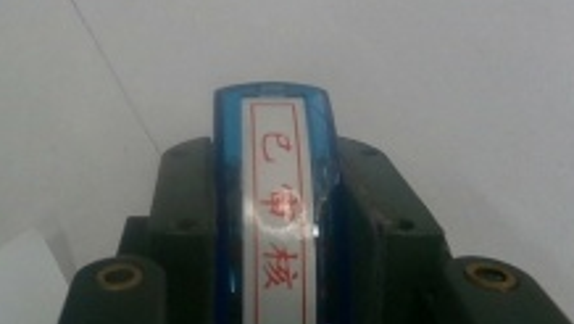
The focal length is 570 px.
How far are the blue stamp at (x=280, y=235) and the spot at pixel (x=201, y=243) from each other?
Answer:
As the crow flies, the blue stamp at (x=280, y=235) to the spot at pixel (x=201, y=243) is 1.5 cm.
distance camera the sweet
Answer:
I'd need a view that shows the sweet, and this one doesn't.
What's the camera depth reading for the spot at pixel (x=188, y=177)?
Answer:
The spot at pixel (x=188, y=177) sits 8.9 cm from the camera.
